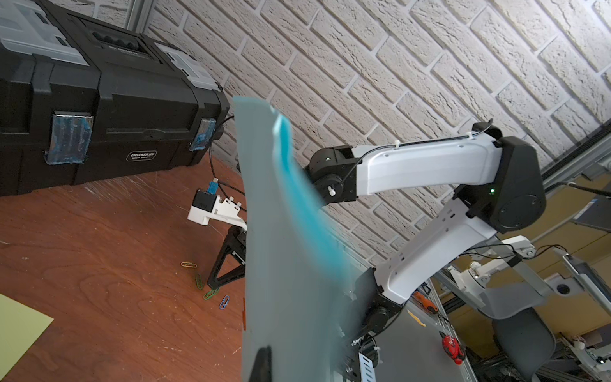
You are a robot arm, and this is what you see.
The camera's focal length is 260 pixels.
From the viewpoint of this shot, is the point at (264, 78) under 40 cm away?
1) No
2) Yes
1) No
camera to the point at (336, 170) distance pls
1) 35.6 cm
2) 23.8 cm
1) 35.6 cm
From the point at (57, 206), how far is the point at (83, 36)?
1) 36.3 cm
2) 22.8 cm
3) 9.0 cm
4) 14.3 cm
2) 22.8 cm
Pick the farther one: the point at (401, 4) or the point at (28, 10).
1) the point at (28, 10)
2) the point at (401, 4)
2) the point at (401, 4)
the depth at the point at (57, 206)?
1) 33.6 cm
2) 12.7 cm
3) 20.6 cm
1) 33.6 cm
